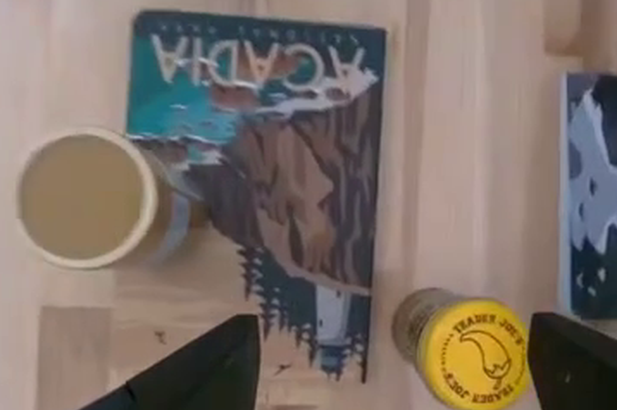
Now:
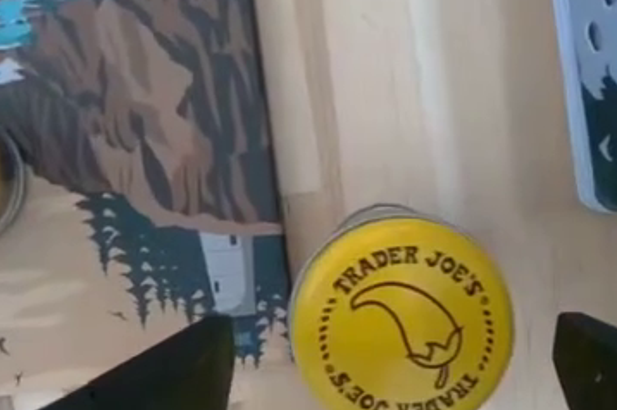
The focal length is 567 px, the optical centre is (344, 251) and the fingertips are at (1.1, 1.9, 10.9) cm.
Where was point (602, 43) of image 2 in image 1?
[585, 217]
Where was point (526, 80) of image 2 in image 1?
[537, 228]
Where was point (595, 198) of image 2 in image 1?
[570, 309]
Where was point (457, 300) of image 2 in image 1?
[511, 346]
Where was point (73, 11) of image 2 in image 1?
[264, 130]
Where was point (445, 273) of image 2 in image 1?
[507, 331]
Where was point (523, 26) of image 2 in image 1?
[540, 196]
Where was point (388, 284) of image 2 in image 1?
[479, 331]
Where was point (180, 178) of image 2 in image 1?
[311, 247]
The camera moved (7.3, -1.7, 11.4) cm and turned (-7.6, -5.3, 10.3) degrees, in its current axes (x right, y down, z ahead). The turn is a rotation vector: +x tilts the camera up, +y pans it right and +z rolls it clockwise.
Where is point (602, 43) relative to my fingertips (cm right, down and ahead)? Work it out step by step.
In image 1: (585, 217)
Lens distortion: small
With the camera's turn undone = (585, 217) rotated by (7.6, 5.3, -10.3) degrees = (638, 87)
Parallax in y = 87 − 43 = 44 px
Pixels from centre = 87 − 251 = -164 px
Depth = (focal length × move down − pixels from centre × move ahead) ÷ parallax = (567 × (-1.7) − (-164) × 11.4) ÷ 44 = (-963.9 − (-1869.6)) ÷ 44 = 905.7 ÷ 44 = 20.6 cm
Right of the camera = (x − centre x) × depth ÷ focal length = (602 − 344) × 20.6 ÷ 567 = 9.4 cm
Down from the camera = (y − centre y) × depth ÷ focal length = (43 − 251) × 20.6 ÷ 567 = -7.6 cm
From the fingertips = (right, down, depth) − fingertips = (9.4, -7.6, 20.6) − (1.1, 1.9, 10.9) = (8.3, -9.5, 9.7) cm
Would closing now pinch that exact spot? no
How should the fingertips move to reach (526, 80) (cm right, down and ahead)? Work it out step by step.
In image 1: (537, 228)
Lens distortion: small
With the camera's turn undone = (537, 228) rotated by (7.6, 5.3, -10.3) degrees = (587, 109)
Parallax in x = 587 − 526 = 61 px
Pixels from centre = 587 − 344 = 243 px
Depth = (focal length × move right − pixels from centre × move ahead) ÷ parallax = (567 × 7.3 − 243 × 11.4) ÷ 61 = (4139.1 − 2770.2) ÷ 61 = 1368.9 ÷ 61 = 22.4 cm
Right of the camera = (x − centre x) × depth ÷ focal length = (526 − 344) × 22.4 ÷ 567 = 7.2 cm
Down from the camera = (y − centre y) × depth ÷ focal length = (80 − 251) × 22.4 ÷ 567 = -6.8 cm
From the fingertips = (right, down, depth) − fingertips = (7.2, -6.8, 22.4) − (1.1, 1.9, 10.9) = (6.1, -8.7, 11.5) cm
Would closing now pinch that exact spot? no
